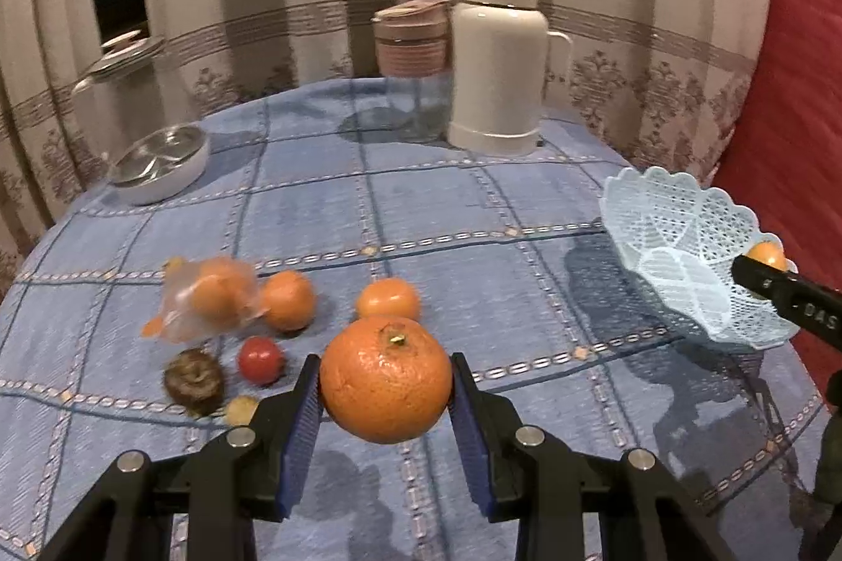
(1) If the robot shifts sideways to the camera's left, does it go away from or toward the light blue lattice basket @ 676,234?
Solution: away from
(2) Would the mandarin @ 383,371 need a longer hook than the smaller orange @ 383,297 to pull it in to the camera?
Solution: no
